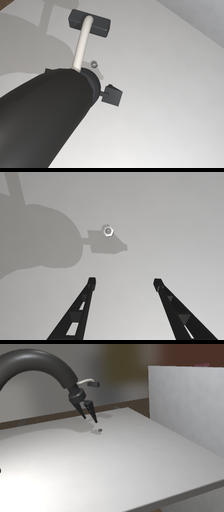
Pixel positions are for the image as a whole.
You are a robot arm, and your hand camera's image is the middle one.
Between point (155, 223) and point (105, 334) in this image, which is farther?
point (105, 334)

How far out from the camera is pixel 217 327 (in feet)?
0.794

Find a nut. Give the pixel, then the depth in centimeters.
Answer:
(107, 228), 23.4 centimeters

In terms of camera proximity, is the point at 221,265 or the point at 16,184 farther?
the point at 16,184

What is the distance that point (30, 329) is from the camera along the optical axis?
28.0 cm

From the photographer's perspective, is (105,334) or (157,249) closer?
(157,249)

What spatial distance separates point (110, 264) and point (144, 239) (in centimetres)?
8.9

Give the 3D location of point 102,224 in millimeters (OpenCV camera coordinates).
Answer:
(-21, -68, 244)

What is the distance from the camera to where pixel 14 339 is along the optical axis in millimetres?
286

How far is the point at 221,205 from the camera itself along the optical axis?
22.2cm

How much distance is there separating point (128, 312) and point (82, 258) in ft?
0.519

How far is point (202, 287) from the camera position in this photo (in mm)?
238

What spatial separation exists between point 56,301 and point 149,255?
23.5 centimetres

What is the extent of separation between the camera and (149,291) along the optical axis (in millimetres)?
248

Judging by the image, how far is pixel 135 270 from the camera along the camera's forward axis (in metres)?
0.246

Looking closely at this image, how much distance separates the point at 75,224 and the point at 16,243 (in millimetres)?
147

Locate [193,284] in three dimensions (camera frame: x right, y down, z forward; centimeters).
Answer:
(16.9, 5.9, 23.9)

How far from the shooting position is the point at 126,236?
0.795 ft
